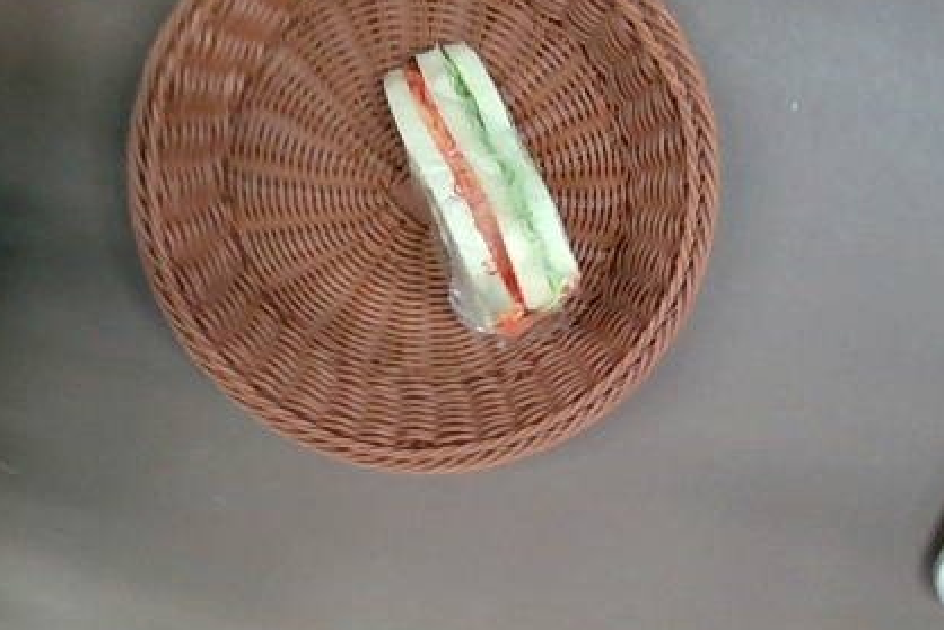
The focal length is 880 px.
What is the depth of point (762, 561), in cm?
56.4
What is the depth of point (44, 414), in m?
0.54
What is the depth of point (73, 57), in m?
0.46
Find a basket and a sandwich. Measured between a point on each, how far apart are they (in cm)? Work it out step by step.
Basket: pixel (283, 229), depth ≈ 48.6 cm
Sandwich: pixel (497, 220), depth ≈ 38.9 cm
Difference across the image ≈ 11.6 cm
Depth difference = 48.6 − 38.9 = 9.7 cm
Straight-line distance = √(difference across the image² + depth difference²) = √(11.6² + 9.7²) = 15.1 cm
